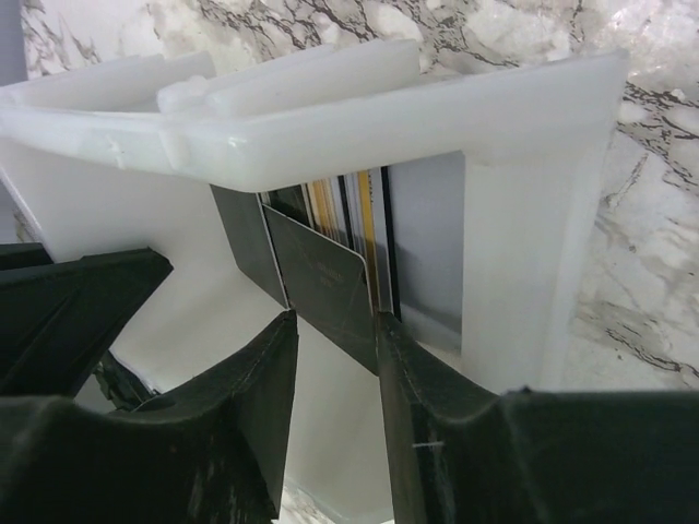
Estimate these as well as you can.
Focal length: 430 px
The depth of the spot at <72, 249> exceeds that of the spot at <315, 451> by 3.1 cm.
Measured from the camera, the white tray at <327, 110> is 6.7 cm away.
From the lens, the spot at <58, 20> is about 28.9 cm away.
